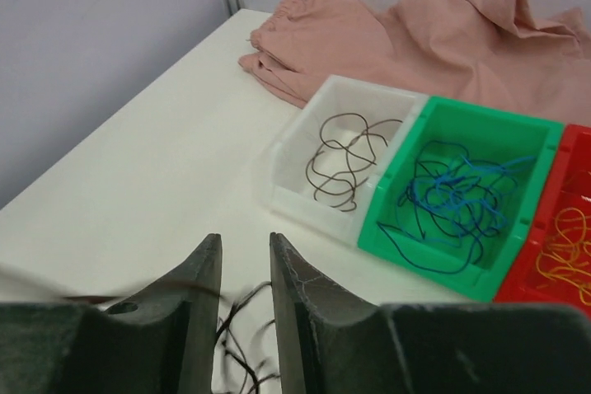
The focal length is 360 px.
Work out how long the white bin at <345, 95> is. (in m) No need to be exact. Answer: I make the white bin at <345, 95> about 0.19m.
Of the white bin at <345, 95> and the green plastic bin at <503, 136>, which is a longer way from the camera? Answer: The white bin is further.
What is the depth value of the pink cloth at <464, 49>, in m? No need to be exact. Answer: Roughly 0.49m from the viewpoint.
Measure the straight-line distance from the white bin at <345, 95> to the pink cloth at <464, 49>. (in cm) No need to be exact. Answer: ~20cm
